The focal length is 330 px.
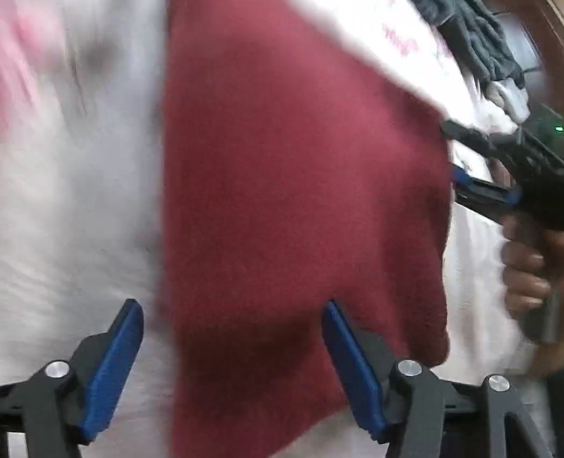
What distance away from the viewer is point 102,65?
0.459 feet

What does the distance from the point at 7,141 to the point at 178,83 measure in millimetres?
84

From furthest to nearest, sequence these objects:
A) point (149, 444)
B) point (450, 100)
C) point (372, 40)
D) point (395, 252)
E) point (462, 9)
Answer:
1. point (462, 9)
2. point (450, 100)
3. point (372, 40)
4. point (395, 252)
5. point (149, 444)

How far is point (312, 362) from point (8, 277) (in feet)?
0.439

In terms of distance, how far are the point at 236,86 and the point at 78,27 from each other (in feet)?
0.345

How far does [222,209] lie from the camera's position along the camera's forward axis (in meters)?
0.126

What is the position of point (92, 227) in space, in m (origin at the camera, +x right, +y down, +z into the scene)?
(-0.079, 0.000, 0.122)

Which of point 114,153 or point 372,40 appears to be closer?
point 114,153

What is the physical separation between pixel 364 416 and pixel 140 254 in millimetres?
110

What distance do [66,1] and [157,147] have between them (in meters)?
0.118

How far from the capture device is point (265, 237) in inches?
5.12

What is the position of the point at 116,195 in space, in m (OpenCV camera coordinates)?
(-0.073, -0.014, 0.132)

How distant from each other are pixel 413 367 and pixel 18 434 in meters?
0.142

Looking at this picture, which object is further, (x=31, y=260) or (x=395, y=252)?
(x=395, y=252)

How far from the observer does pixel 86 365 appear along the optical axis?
7.0 centimetres

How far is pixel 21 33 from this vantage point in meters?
0.109

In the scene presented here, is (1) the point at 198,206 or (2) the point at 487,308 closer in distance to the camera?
(1) the point at 198,206

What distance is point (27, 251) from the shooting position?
0.100 meters

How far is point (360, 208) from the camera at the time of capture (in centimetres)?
17.0

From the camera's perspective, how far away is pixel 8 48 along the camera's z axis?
4.06 inches

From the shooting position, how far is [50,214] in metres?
0.110

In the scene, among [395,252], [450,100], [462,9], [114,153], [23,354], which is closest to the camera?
[23,354]

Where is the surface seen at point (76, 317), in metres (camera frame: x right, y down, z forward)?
(-0.080, 0.037, 0.109)
